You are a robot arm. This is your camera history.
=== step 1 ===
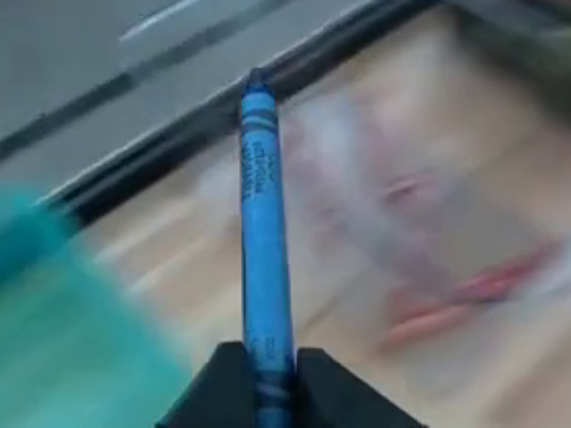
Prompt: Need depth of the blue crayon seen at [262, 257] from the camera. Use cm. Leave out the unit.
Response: 11.5

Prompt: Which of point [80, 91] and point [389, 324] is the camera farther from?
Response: point [80, 91]

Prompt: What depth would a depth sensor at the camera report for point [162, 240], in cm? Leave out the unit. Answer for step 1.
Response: 38.2

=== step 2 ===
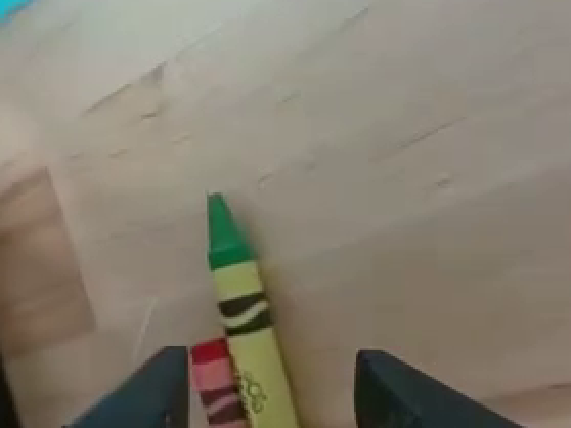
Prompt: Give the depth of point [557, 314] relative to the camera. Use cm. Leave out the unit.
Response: 10.0

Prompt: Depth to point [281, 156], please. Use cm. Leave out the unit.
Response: 11.8

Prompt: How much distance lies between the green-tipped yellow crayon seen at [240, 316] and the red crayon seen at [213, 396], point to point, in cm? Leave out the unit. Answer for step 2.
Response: 1.6

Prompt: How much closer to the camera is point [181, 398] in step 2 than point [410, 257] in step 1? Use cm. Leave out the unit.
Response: 28.5

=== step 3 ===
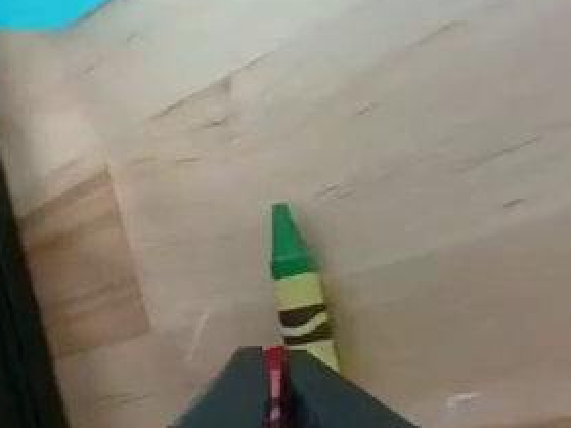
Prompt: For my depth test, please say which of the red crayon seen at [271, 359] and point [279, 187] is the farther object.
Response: point [279, 187]

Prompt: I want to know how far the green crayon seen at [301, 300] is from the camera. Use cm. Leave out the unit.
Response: 11.7

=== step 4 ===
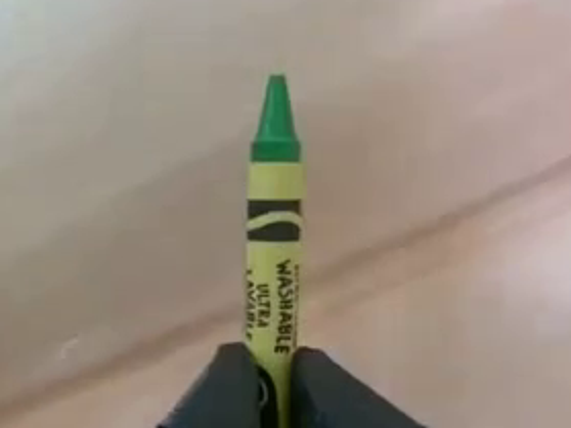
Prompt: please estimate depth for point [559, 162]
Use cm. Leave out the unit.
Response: 12.4

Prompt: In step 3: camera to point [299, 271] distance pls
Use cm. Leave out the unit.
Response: 11.9

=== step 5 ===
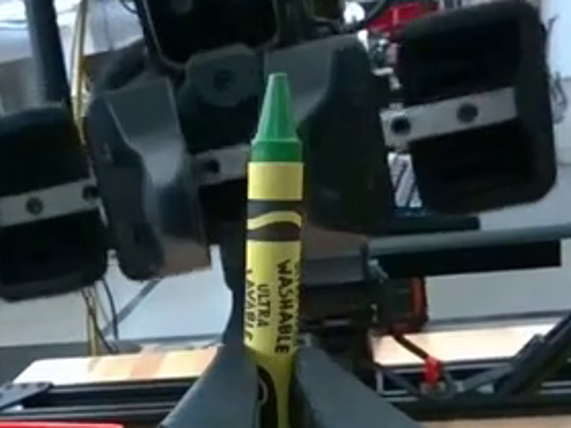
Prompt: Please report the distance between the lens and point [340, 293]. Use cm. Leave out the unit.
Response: 54.7

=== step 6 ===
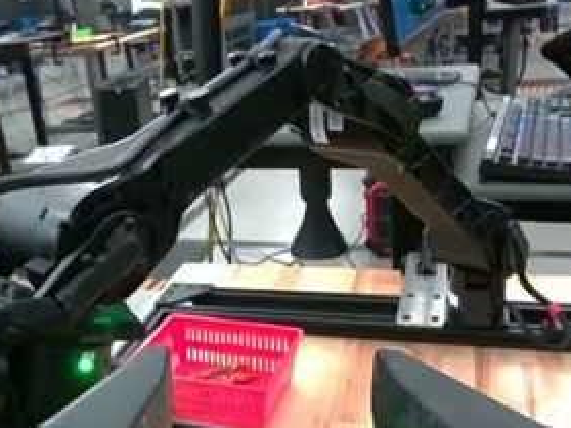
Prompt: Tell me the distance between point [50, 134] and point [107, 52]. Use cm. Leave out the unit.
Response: 74.7

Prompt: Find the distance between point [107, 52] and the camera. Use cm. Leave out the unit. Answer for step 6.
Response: 460.6

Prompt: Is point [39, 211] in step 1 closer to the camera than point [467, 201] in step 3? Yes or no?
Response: no

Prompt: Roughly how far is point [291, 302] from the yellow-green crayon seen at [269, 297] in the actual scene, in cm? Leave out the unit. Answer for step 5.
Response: 0.4

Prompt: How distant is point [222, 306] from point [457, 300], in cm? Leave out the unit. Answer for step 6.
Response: 28.1

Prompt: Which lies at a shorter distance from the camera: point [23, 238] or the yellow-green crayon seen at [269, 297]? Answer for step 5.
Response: yellow-green crayon seen at [269, 297]

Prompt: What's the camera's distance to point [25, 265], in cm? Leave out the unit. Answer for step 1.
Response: 35.6

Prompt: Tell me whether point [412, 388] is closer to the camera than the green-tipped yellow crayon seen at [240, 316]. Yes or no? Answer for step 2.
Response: yes

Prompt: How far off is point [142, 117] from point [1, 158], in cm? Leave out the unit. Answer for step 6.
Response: 98.2

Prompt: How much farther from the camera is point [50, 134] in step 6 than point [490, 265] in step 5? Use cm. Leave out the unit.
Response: 392.2

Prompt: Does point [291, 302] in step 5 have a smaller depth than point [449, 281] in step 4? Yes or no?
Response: yes

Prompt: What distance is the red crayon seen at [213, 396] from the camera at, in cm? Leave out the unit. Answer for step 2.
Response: 12.0

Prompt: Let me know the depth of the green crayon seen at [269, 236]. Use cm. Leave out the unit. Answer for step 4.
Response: 9.9

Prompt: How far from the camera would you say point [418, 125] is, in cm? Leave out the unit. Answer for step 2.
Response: 10.8

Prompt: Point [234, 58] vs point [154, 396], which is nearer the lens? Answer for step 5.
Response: point [234, 58]

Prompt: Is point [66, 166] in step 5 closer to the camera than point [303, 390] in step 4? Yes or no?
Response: no

